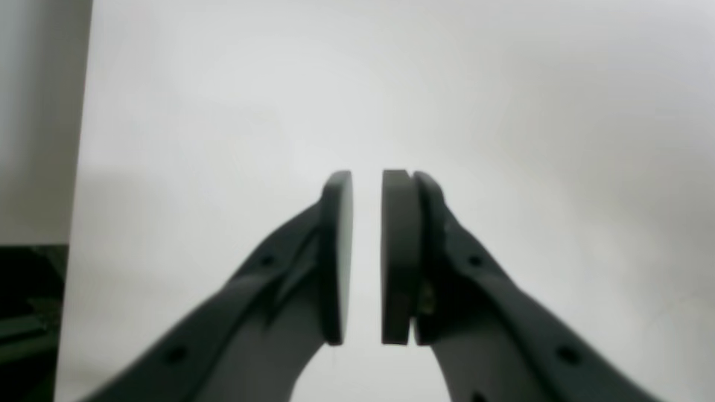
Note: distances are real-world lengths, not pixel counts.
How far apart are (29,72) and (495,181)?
426 mm

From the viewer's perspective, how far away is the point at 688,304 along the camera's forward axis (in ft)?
0.631

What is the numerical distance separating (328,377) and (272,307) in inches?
7.42

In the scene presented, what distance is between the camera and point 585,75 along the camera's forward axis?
219mm

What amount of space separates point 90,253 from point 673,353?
342mm

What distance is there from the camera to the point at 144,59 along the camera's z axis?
0.275 meters

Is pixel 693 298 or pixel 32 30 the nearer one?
pixel 693 298

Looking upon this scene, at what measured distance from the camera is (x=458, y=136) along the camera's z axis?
23.6 centimetres

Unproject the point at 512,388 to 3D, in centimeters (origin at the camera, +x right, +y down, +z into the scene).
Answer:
(2.5, 3.1, 6.3)

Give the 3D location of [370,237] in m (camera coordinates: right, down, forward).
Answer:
(0.008, 0.022, 0.243)

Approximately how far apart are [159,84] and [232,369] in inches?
10.01

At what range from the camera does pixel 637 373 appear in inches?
7.70

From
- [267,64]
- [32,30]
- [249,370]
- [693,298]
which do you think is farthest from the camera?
[32,30]

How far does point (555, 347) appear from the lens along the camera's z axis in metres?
0.061

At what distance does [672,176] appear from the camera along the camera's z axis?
200 mm

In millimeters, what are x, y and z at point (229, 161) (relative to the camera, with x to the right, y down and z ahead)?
(-80, -25, 261)

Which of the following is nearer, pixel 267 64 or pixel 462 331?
pixel 462 331

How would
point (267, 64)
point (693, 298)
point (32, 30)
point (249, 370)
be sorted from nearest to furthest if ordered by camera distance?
point (249, 370) < point (693, 298) < point (267, 64) < point (32, 30)

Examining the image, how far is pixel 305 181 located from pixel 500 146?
11.7 centimetres

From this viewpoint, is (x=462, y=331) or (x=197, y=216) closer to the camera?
(x=462, y=331)

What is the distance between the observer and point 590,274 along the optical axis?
8.16 inches

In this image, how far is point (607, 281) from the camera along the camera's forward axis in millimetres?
205

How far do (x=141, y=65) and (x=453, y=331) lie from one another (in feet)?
0.896
